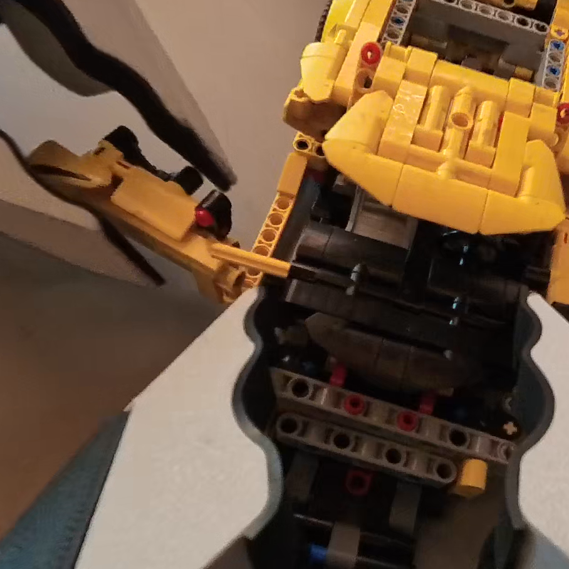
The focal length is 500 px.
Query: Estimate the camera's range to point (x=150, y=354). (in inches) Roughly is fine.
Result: 7in
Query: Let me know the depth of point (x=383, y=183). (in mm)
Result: 137mm
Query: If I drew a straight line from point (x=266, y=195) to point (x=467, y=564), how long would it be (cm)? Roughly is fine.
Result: 16cm
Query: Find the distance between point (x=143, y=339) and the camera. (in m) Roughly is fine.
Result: 0.19m
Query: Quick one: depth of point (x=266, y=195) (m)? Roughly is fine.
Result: 0.23m
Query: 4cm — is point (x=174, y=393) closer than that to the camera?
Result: no
